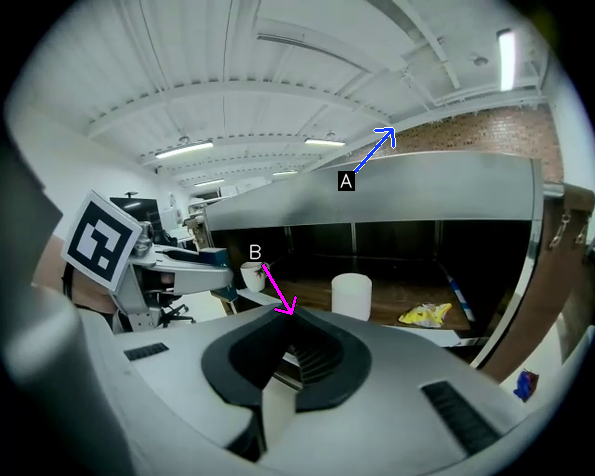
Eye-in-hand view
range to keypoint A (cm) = 245.9
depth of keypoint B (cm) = 9.7
